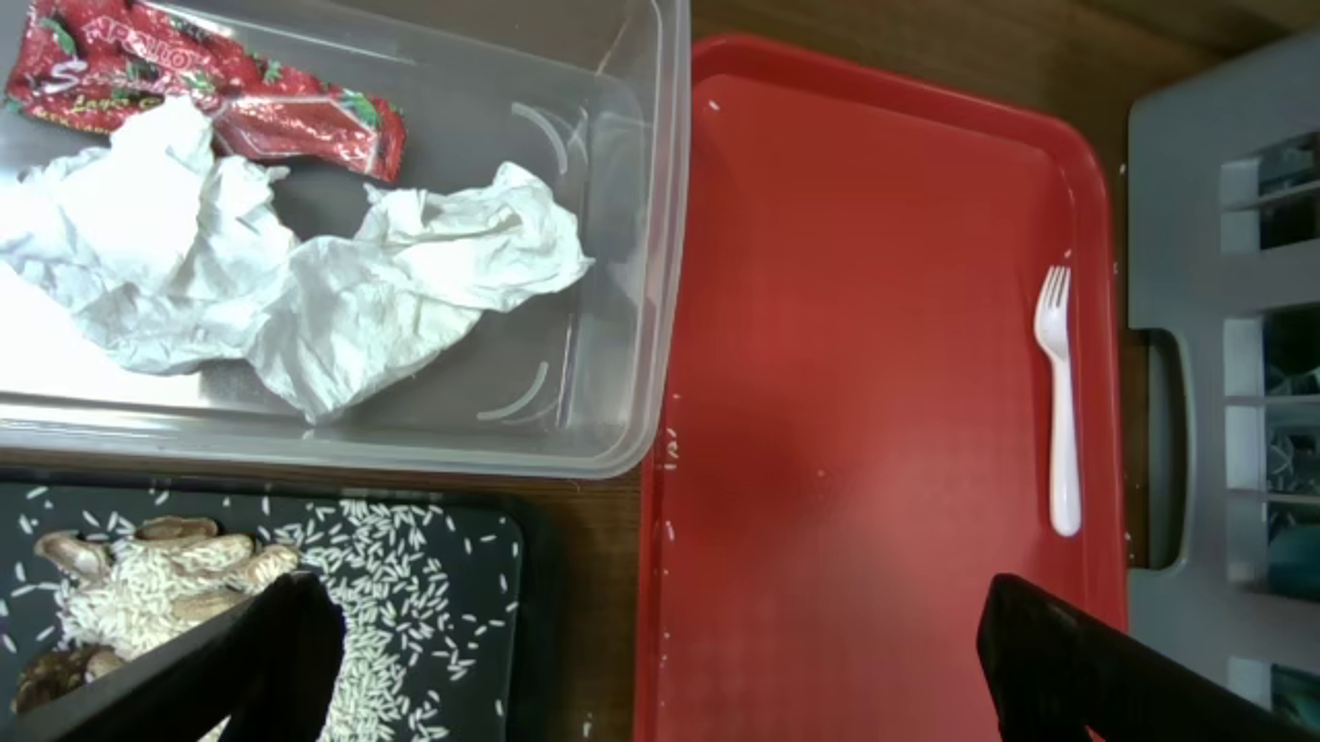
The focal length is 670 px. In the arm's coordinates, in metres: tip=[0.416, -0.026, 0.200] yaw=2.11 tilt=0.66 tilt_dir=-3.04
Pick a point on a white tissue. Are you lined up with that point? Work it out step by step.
White tissue: pixel (145, 233)
Going straight down, the gripper lands at: (509, 509)
Gap right in the image ≈ -0.135 m
Gap up in the image ≈ 0.100 m
Image right, in the arm's axes = (cos(yaw), sin(yaw)) = (cos(2.11), sin(2.11)) = (-0.513, 0.858)
Image up, in the arm's axes = (-sin(yaw), cos(yaw)) = (-0.858, -0.513)
Move = gap right · image right + gap up · image up = -0.135 · (-0.513, 0.858) + 0.100 · (-0.858, -0.513) = (-0.017, -0.167) m
Target = tip + move = (0.416, -0.026) + (-0.017, -0.167) = (0.399, -0.193) m
Distance to move = √((-0.017)² + (-0.167)²) = 0.168 m
Lined up (within 0.02 m)? 0.168 ≥ 0.02, so no
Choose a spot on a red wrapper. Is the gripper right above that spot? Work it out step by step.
Red wrapper: pixel (112, 54)
Going straight down, the gripper lands at: (509, 509)
Gap right in the image ≈ -0.154 m
Gap up in the image ≈ 0.170 m
Image right, in the arm's axes = (cos(yaw), sin(yaw)) = (cos(2.11), sin(2.11)) = (-0.513, 0.858)
Image up, in the arm's axes = (-sin(yaw), cos(yaw)) = (-0.858, -0.513)
Move = gap right · image right + gap up · image up = -0.154 · (-0.513, 0.858) + 0.170 · (-0.858, -0.513) = (-0.067, -0.219) m
Target = tip + move = (0.416, -0.026) + (-0.067, -0.219) = (0.349, -0.245) m
Distance to move = √((-0.067)² + (-0.219)²) = 0.229 m
Lined up (within 0.02 m)? 0.229 ≥ 0.02, so no
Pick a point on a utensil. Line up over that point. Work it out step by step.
Utensil: pixel (1052, 308)
Going straight down, the gripper lands at: (509, 509)
Gap right in the image ≈ 0.315 m
Gap up in the image ≈ 0.115 m
Image right, in the arm's axes = (cos(yaw), sin(yaw)) = (cos(2.11), sin(2.11)) = (-0.513, 0.858)
Image up, in the arm's axes = (-sin(yaw), cos(yaw)) = (-0.858, -0.513)
Move = gap right · image right + gap up · image up = 0.315 · (-0.513, 0.858) + 0.115 · (-0.858, -0.513) = (-0.260, 0.211) m
Target = tip + move = (0.416, -0.026) + (-0.260, 0.211) = (0.156, 0.185) m
Distance to move = √((-0.260)² + 0.211²) = 0.335 m
Lined up already (within 0.02 m)? 0.335 ≥ 0.02, so no
